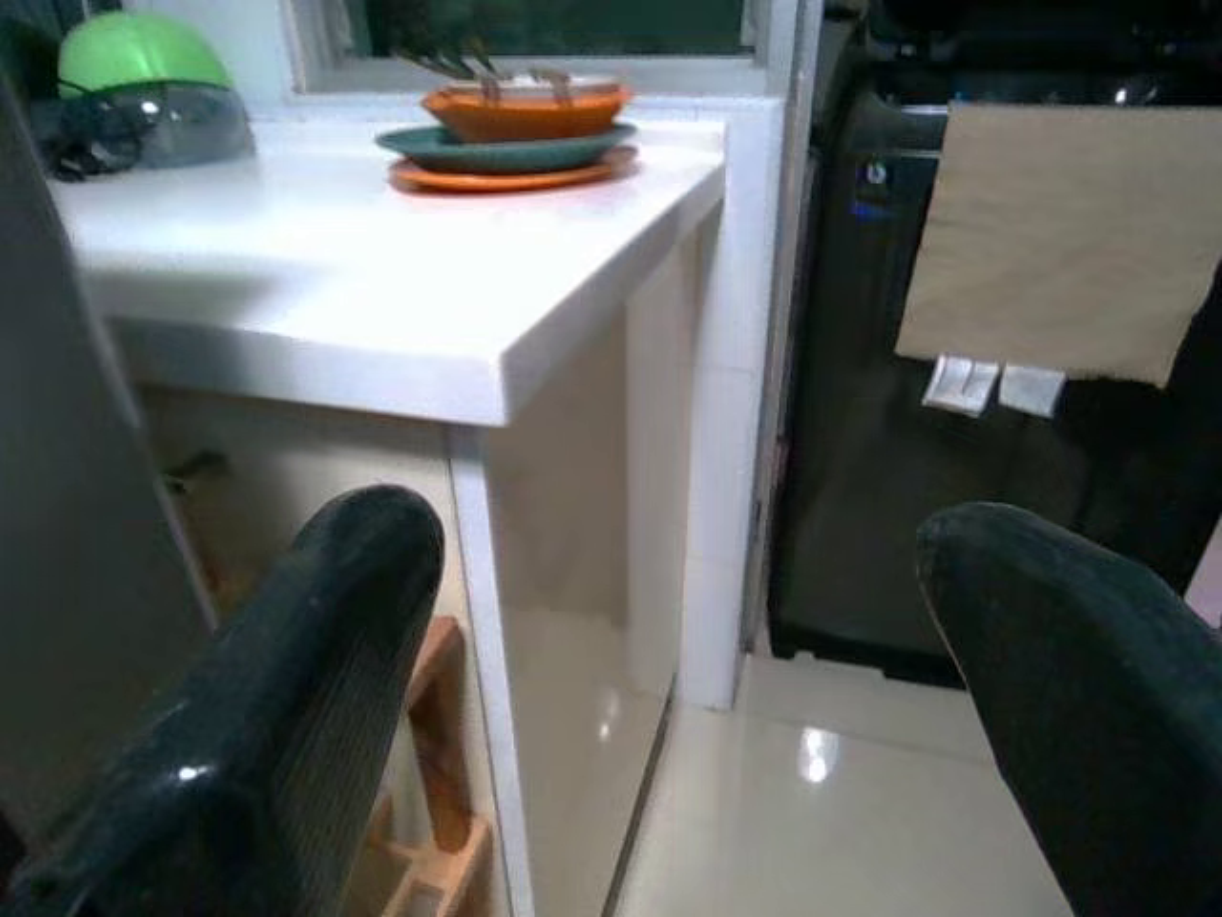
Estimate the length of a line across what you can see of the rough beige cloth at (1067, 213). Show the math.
True span ≈ 27.7 cm
Opposite edges: (1053, 367), (1077, 107)
Span in the image = √((1077 − 1053)² + (367 − 107)²) = 261 px
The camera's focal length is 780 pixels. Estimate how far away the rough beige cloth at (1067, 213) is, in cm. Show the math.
Depth = focal length × true span ÷ span in the image = 780 × 27.7 ÷ 261 = 82.8 cm
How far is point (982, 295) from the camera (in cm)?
88.6
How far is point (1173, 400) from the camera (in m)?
0.903
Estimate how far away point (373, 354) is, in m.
0.333
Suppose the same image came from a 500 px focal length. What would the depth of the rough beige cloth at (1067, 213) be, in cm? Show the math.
Depth = focal length × true span ÷ span in the image = 500 × 27.7 ÷ 261 = 53.1 cm
